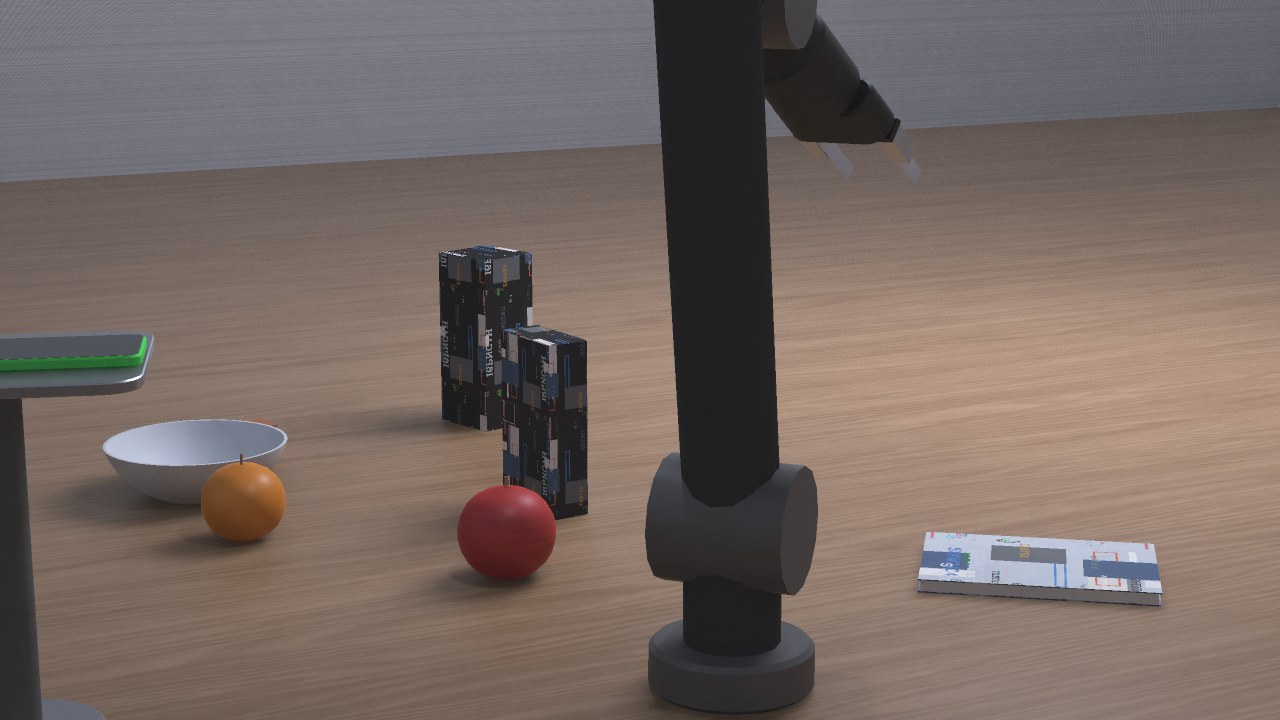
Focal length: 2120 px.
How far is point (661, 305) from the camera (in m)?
2.928
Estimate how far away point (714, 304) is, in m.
1.412
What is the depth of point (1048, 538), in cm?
184.4
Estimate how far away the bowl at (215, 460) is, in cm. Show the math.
Actual size ≈ 15.2 cm
Edges: (112, 465), (278, 458)
Size in the image = √((278 − 112)² + (465 − 458)²) = 166 px
Depth = focal length × actual size ÷ size in the image = 2120 × 15.2 ÷ 166 = 194.1 cm
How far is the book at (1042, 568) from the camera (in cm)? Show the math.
Actual size ≈ 19.4 cm
Edges: (921, 561), (1158, 575)
Size in the image = √((1158 − 921)² + (575 − 561)²) = 237 px
Depth = focal length × actual size ÷ size in the image = 2120 × 19.4 ÷ 237 = 173.5 cm
